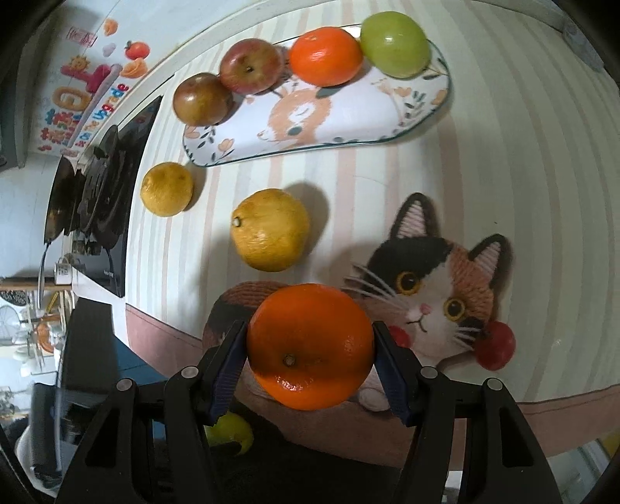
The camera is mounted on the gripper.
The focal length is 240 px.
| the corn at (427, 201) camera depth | Not in frame. |
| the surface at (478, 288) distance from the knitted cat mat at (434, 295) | 3 centimetres. |
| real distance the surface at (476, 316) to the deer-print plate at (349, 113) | 19 centimetres. |
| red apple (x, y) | (250, 66) |
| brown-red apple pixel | (202, 99) |
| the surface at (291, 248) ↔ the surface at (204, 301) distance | 14 centimetres. |
